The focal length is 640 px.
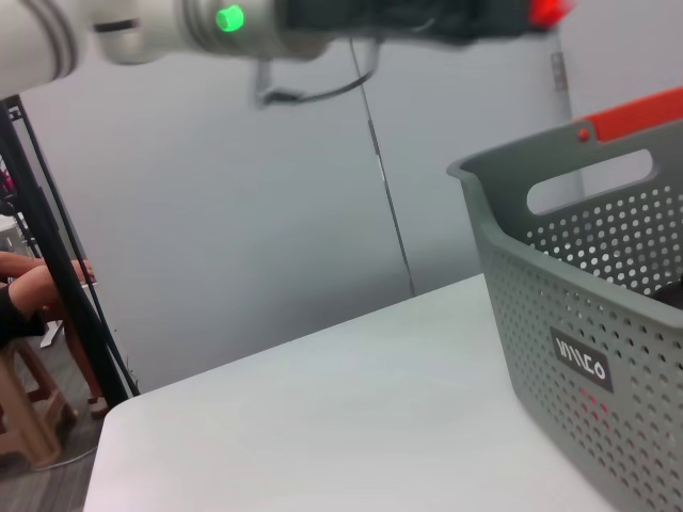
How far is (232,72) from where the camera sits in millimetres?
754

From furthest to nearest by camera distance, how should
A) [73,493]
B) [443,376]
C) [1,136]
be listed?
[73,493], [1,136], [443,376]

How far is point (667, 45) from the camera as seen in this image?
1.933 ft

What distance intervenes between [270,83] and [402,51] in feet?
0.529

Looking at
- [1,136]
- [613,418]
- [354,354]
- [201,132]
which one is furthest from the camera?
[1,136]

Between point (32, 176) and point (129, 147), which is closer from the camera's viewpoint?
point (129, 147)

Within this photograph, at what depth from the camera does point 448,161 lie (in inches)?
31.93

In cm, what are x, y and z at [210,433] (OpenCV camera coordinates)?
(-12.7, 16.1, 60.1)

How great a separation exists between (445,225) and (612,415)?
20.10 inches

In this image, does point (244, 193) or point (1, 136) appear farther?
point (1, 136)

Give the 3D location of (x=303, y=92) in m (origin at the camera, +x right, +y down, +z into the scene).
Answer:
(-0.053, -0.200, 0.771)

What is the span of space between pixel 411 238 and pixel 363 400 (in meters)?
0.306

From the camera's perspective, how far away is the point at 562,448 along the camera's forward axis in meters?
0.431

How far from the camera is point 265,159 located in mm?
787

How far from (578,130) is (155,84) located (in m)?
0.481

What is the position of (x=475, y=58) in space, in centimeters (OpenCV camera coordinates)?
(15.2, -24.1, 77.6)

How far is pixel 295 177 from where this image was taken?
0.797 m

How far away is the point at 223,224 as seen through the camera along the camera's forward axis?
80.6cm

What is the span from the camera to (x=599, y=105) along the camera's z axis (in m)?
0.716

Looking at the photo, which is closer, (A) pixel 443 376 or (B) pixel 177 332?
(A) pixel 443 376

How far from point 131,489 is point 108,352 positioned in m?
0.590

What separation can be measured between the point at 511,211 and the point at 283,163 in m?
0.363

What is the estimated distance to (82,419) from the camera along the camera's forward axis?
2.633 metres
